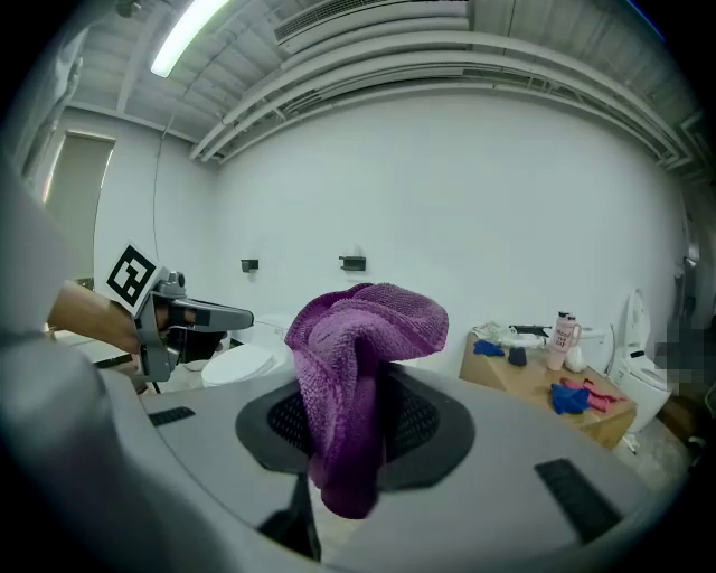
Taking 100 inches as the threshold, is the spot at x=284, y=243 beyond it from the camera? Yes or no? No.
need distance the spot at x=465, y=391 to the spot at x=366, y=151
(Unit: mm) 1446 millimetres.
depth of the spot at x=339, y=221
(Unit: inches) 47.0 inches.
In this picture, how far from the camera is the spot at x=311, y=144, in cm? 122.6 centimetres.
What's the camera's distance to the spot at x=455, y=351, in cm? 99.0 centimetres.
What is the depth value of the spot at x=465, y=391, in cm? 6.5 centimetres.
